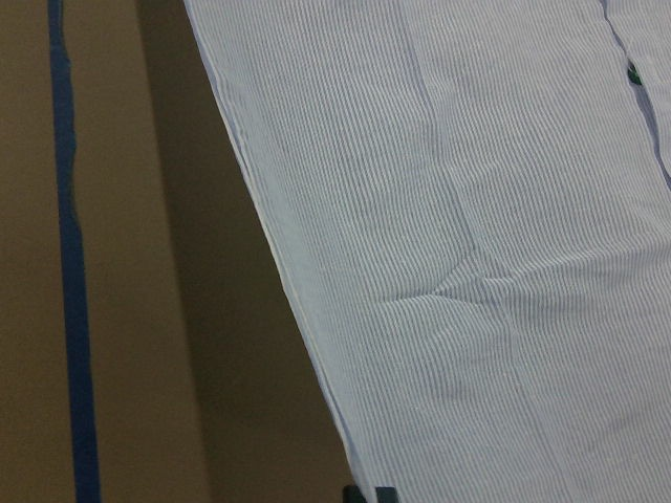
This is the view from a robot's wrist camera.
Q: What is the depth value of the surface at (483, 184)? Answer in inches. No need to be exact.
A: 10 inches
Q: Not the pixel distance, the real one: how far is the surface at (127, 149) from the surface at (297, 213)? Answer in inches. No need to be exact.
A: 4 inches
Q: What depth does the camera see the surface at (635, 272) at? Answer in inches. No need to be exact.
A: 10 inches
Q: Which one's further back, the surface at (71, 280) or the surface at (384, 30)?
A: The surface at (384, 30)
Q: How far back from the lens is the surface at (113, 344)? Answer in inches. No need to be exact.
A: 9 inches
